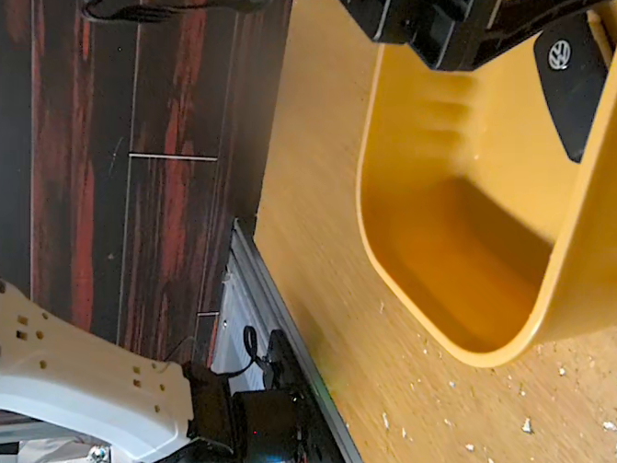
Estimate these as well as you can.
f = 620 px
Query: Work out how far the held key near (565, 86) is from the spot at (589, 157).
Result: about 8.5 centimeters
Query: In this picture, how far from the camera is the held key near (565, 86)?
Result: about 27.7 centimeters
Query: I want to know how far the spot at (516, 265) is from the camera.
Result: about 33.2 centimeters
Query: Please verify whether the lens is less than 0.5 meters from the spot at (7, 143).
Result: no
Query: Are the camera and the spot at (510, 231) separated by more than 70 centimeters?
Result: no
